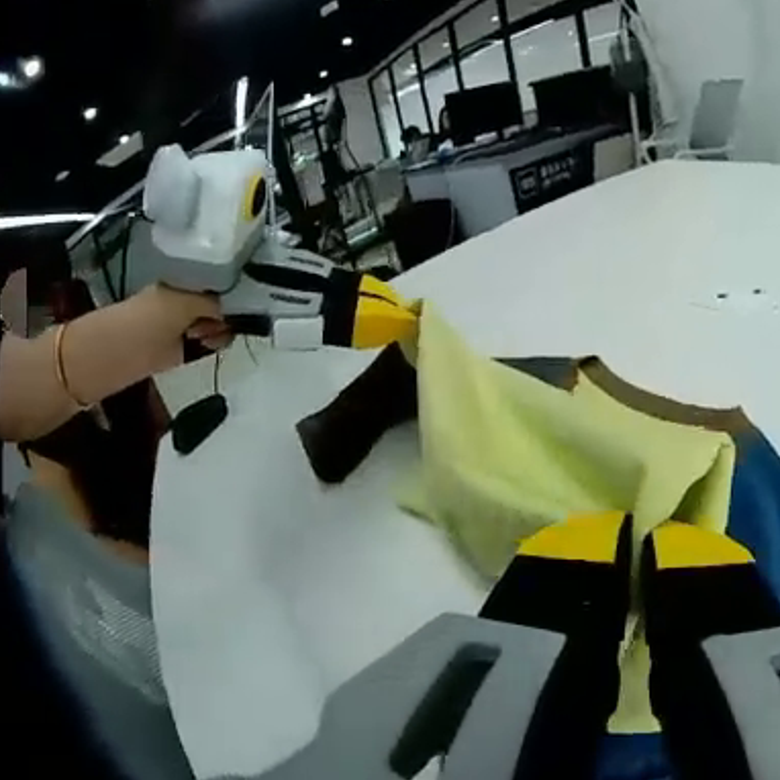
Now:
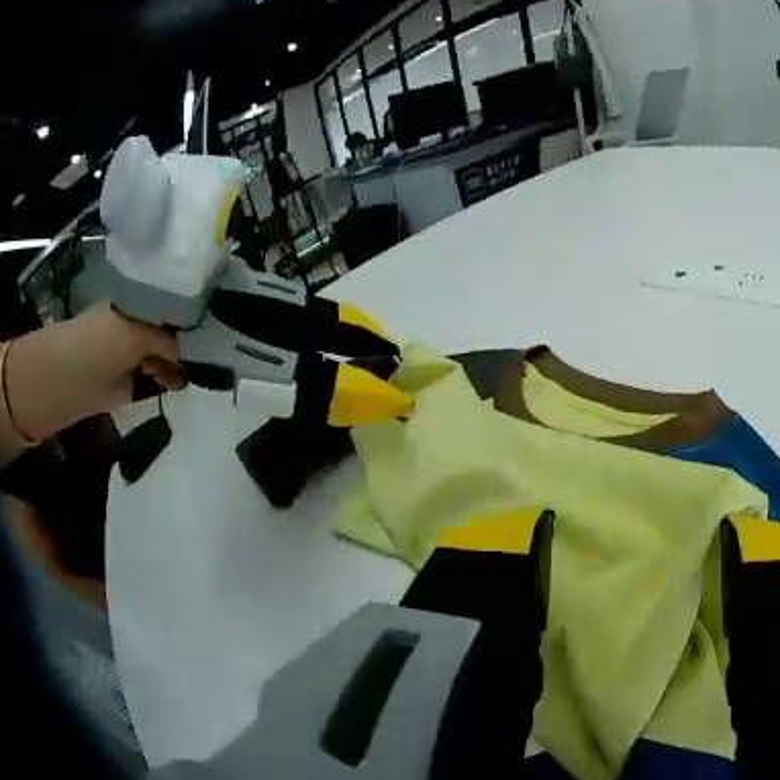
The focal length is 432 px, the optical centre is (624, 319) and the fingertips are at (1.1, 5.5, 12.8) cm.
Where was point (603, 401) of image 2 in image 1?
[643, 410]
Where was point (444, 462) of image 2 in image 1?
[497, 457]
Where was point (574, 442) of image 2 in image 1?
[616, 446]
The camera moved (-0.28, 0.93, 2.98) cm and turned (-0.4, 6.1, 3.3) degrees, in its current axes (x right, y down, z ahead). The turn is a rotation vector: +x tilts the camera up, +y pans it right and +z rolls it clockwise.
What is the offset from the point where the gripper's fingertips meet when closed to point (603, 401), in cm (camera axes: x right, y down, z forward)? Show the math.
Same point in image 1: (643, 410)
Lens distortion: small
Without the rotation = (643, 410) rotated by (0.4, -6.1, -3.3) degrees = (602, 407)
Parallax in y = 407 - 401 = 6 px, too small to triangulate
Depth ≈ 24.1 cm
Right of the camera = (x - centre x) × depth / focal length = (603 - 624) × 24.1 / 432 = -1.2 cm
Down from the camera = (y - centre y) × depth / focal length = (401 - 319) × 24.1 / 432 = 4.6 cm
Offset = (right, down, depth) - fingertips = (-1.2, 4.6, 24.1) - (1.1, 5.5, 12.8) = (-2.3, -0.9, 11.3) cm
Is that point where the fingertips would close? no
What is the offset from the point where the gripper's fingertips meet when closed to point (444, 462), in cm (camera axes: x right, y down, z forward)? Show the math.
Same point in image 1: (497, 457)
Lens distortion: too large to triangulate
Depth ≈ 16.6 cm
Right of the camera ≈ -7.7 cm
Down from the camera ≈ 6.1 cm
Offset = (right, down, depth) - fingertips = (-7.7, 6.1, 16.6) - (1.1, 5.5, 12.8) = (-8.8, 0.6, 3.8) cm
Is that point where the fingertips would close? no
